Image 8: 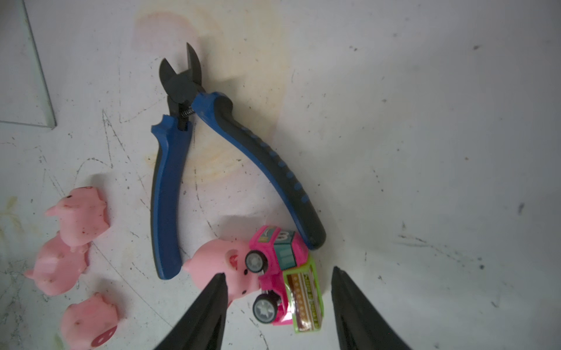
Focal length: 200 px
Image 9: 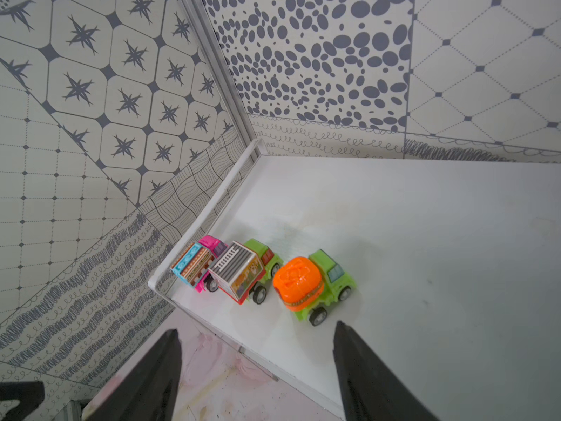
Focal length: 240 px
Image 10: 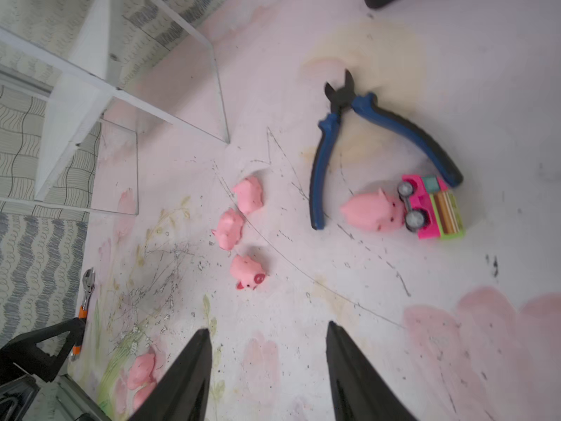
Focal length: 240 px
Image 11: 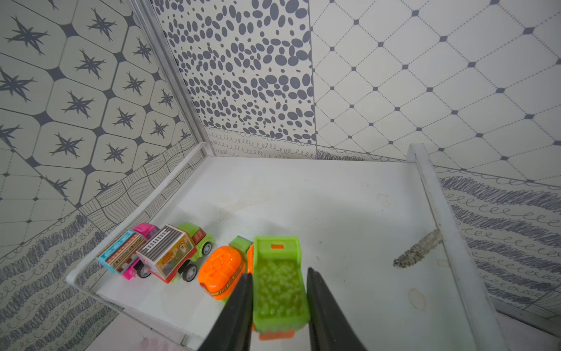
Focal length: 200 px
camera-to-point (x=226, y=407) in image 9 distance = 17.3 inches
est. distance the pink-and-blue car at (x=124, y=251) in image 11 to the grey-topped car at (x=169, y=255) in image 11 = 1.8 inches
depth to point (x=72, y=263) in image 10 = 25.6 inches
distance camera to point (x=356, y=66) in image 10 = 9.8 inches
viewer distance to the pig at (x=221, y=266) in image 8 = 4.5 inches
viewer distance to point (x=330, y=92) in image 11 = 13.5 inches
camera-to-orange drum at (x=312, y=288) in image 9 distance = 5.8 inches
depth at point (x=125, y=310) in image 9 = 21.6 inches
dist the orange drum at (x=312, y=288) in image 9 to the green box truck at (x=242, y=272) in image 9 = 1.9 inches
